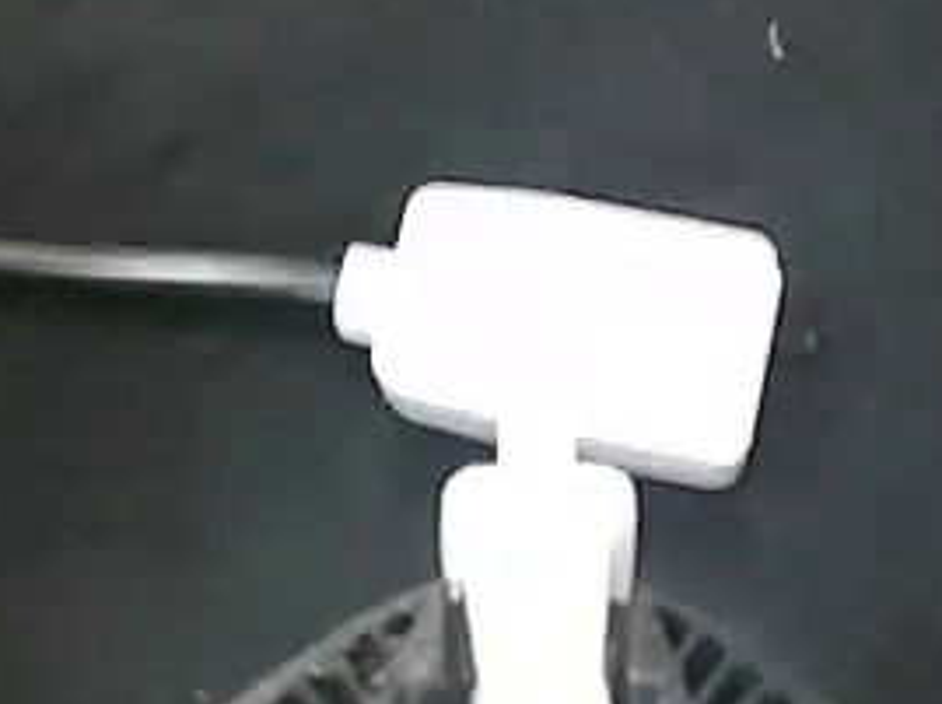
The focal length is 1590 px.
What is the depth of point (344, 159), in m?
0.215
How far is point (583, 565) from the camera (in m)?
0.129
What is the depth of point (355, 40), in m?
0.218
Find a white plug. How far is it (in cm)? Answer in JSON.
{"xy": [506, 302], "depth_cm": 19.9}
